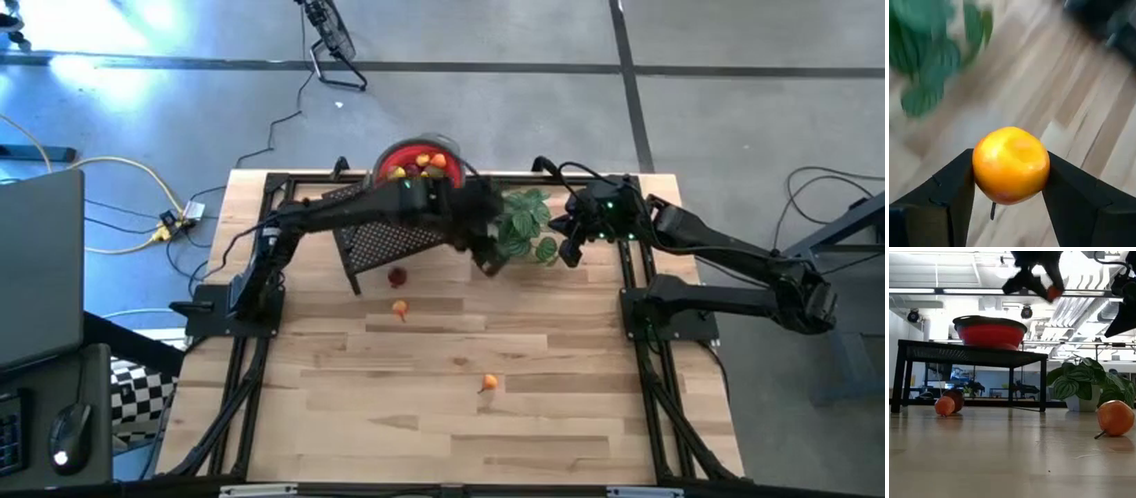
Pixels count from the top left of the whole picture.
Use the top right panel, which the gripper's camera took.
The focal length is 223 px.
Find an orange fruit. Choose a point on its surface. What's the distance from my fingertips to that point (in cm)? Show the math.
Where the fingertips would meet: pixel (1007, 164), depth ≈ 11.0 cm
Orange fruit: pixel (1010, 165), depth ≈ 8.5 cm
Forward = object depth - fingertip depth = 8.5 - 11.0 = -2.5 cm
Right of the fingertips ≈ -0.1 cm
Down from the fingertips ≈ -0.4 cm
Straight-line distance = √(forward² + right² + down²) = √((-2.5)² + (-0.1)² + (-0.4)²) = 2.5 cm
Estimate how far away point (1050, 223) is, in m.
0.354
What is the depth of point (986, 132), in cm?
34.3
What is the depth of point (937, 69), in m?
0.253
